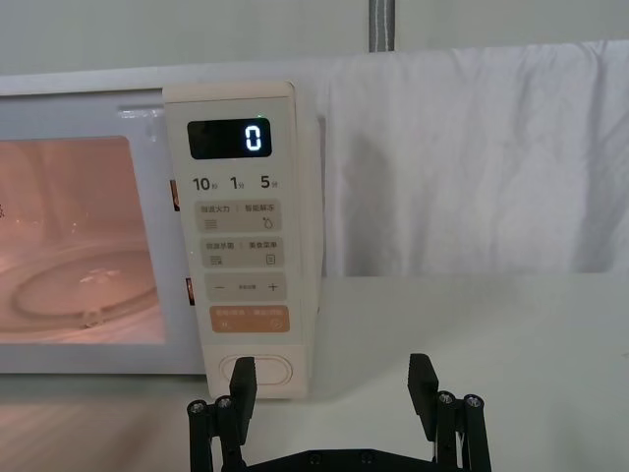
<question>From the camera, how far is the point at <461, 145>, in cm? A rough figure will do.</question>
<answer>Its depth is about 57 cm.</answer>
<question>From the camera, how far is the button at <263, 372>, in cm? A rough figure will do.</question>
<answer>Its depth is about 31 cm.</answer>
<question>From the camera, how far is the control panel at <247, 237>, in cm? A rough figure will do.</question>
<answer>Its depth is about 27 cm.</answer>
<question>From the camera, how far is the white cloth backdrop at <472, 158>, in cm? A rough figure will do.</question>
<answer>Its depth is about 57 cm.</answer>
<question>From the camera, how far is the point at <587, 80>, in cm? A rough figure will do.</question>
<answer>Its depth is about 53 cm.</answer>
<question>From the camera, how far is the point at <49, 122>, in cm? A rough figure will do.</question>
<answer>Its depth is about 25 cm.</answer>
